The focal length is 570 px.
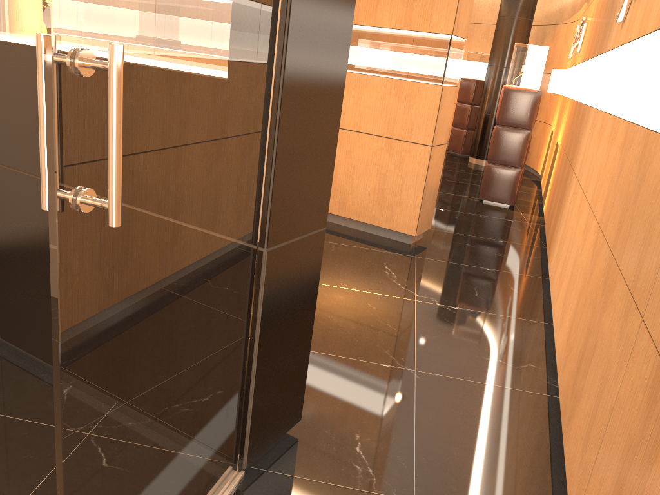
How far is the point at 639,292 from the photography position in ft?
5.96

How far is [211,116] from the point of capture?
1417 mm

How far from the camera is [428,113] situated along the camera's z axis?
4.94m

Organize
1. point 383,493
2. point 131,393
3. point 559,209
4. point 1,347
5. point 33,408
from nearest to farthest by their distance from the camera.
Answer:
point 131,393, point 383,493, point 33,408, point 1,347, point 559,209

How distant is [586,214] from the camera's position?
3.35 m

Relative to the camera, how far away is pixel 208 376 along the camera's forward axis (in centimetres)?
173

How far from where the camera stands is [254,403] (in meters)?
2.08

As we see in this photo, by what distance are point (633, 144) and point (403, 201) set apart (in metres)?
2.85

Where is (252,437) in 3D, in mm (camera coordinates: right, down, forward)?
(-290, 709, 2135)

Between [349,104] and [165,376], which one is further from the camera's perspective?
[349,104]

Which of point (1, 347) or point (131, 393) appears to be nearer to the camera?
point (131, 393)

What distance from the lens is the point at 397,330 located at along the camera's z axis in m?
3.57

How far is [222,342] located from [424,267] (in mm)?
3212

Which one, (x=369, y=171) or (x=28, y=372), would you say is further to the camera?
(x=369, y=171)

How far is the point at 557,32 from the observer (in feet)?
33.0

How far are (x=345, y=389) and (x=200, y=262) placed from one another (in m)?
1.55

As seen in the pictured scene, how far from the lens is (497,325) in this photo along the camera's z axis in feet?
12.6

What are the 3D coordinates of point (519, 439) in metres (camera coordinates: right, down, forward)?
(0.88, 0.89, 2.64)

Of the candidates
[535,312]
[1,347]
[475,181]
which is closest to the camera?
[1,347]

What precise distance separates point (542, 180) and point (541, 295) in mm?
4885

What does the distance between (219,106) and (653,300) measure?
133 cm

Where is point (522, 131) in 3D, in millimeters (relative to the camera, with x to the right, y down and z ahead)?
(2407, -1448, 7152)

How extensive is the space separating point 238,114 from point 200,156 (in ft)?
0.68
